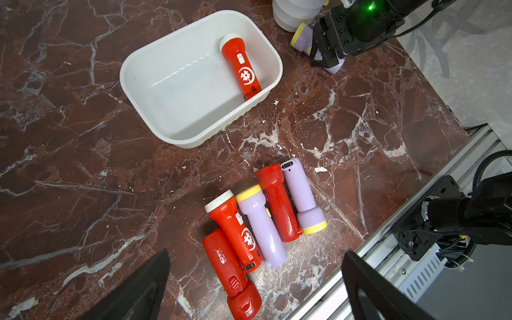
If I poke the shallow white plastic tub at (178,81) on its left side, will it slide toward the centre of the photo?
yes
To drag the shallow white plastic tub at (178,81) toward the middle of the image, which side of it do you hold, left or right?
right
